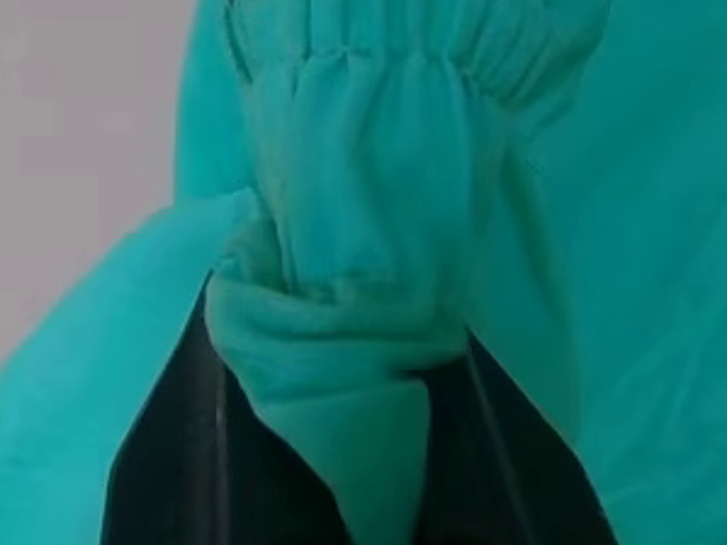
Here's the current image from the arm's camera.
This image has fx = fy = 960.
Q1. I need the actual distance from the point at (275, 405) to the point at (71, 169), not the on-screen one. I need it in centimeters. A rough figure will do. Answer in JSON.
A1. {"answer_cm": 25}

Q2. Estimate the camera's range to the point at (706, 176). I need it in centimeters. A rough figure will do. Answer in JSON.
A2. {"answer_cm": 25}

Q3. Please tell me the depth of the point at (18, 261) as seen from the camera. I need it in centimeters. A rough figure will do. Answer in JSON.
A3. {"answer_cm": 29}

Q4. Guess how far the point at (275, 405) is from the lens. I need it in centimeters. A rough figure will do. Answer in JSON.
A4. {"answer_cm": 6}

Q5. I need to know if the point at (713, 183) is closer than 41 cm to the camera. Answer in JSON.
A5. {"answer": true}

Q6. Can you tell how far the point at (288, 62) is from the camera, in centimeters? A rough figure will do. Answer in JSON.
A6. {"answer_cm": 7}

